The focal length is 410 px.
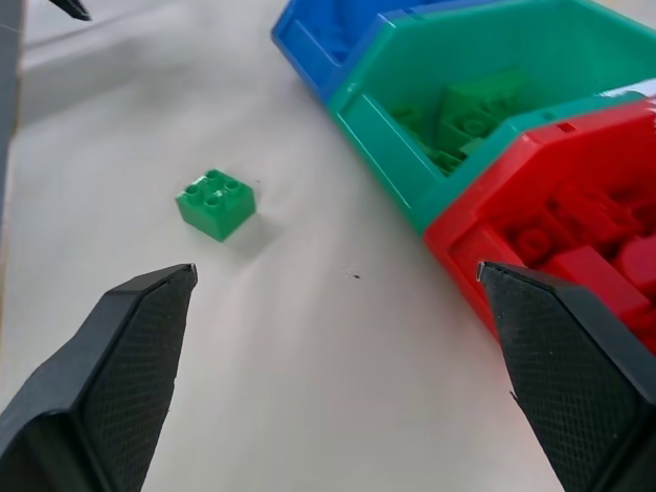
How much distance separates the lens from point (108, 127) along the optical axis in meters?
0.317

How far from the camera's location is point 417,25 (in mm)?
244

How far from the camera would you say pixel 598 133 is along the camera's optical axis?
182mm

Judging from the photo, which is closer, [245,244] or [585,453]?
[585,453]

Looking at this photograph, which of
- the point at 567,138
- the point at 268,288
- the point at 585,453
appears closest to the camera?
the point at 585,453

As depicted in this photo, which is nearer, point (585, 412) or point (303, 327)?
point (585, 412)

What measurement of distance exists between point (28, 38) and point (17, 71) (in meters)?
0.104

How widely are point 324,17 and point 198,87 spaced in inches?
4.79

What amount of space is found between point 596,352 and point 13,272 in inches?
10.70

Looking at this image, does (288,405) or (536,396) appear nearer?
(536,396)

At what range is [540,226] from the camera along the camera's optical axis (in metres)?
0.201

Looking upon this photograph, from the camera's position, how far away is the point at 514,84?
0.955 ft

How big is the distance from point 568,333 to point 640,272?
138mm

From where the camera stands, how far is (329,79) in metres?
0.274

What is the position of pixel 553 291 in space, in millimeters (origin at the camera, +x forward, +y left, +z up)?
(76, -41, -8)

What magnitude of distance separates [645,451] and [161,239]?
239 mm

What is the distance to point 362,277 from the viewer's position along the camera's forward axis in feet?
0.760

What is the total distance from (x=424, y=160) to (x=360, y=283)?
2.91 inches

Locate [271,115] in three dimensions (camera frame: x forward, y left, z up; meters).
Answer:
(0.331, 0.045, 0.105)

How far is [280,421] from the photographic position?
18.1cm

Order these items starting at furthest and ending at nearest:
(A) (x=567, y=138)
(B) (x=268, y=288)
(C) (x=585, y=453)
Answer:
(B) (x=268, y=288)
(A) (x=567, y=138)
(C) (x=585, y=453)

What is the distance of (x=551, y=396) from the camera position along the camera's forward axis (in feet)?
0.245

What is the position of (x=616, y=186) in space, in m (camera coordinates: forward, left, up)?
(0.215, -0.149, 0.031)
